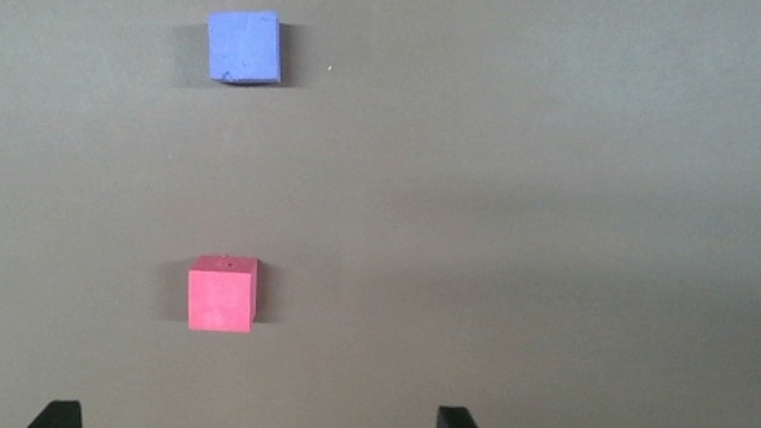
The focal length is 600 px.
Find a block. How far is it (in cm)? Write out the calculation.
Location: (222, 279)
Endpoints: (190, 291), (255, 295)
Apparent size = √((255 − 190)² + (295 − 291)²) = 65 px
Physical size ≈ 6.2 cm
Depth = focal length × physical size / apparent size = 600 × 6.2 / 65 = 57.2 cm
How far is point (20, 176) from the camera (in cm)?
61.8
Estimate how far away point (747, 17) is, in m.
0.578
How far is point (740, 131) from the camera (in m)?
0.595
